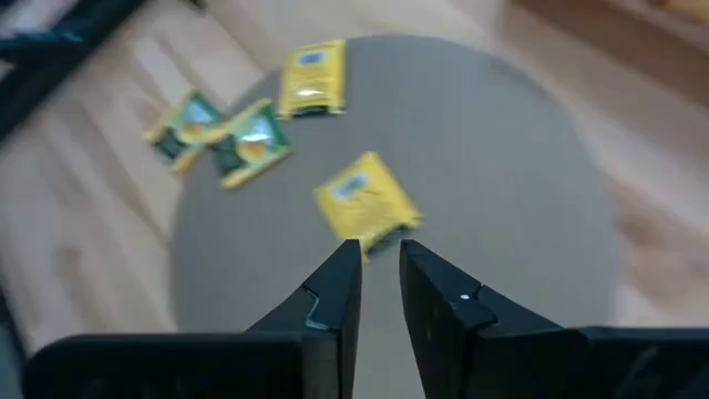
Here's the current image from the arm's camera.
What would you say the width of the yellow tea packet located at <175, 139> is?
I'd say 7.3 centimetres.
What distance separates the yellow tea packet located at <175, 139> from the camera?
38.1 centimetres, roughly.
